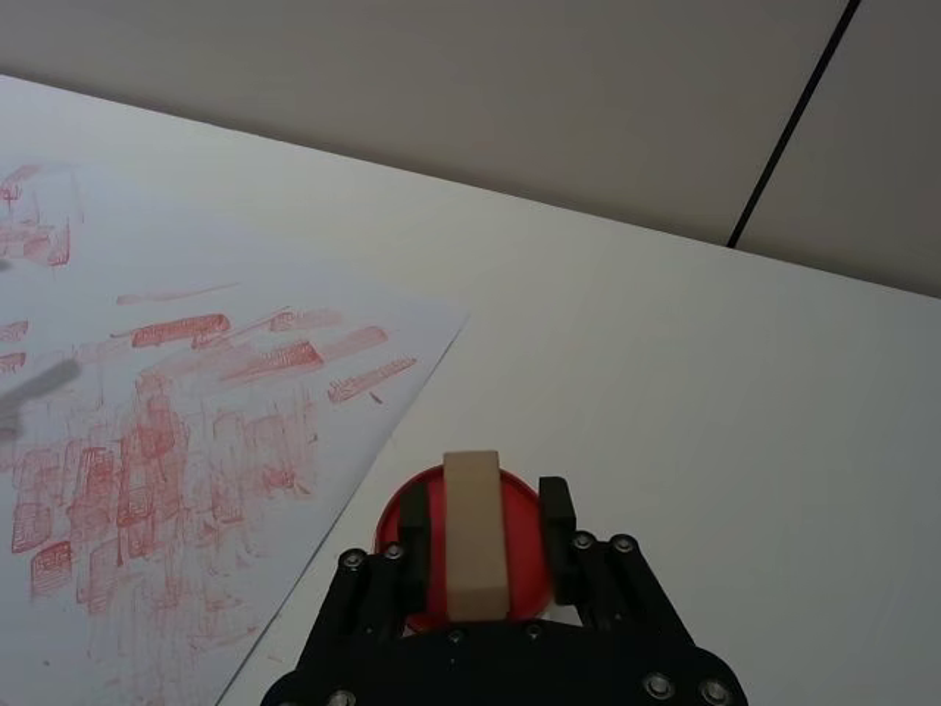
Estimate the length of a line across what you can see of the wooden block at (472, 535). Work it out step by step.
True size: about 1.6 cm
Endpoints: (446, 537), (505, 533)
Apparent size = sqrt((505 - 446)^2 + (537 - 533)^2) = 59 px
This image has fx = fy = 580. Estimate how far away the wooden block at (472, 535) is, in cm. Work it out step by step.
Distance from the camera = focal length * true size / apparent size = 580 * 1.6 / 59 = 15.7 cm
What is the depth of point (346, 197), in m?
0.336
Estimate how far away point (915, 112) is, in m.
0.248
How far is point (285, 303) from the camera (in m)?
0.278
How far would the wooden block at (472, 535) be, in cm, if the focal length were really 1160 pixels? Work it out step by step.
Distance from the camera = focal length * true size / apparent size = 1160 * 1.6 / 59 = 31.5 cm
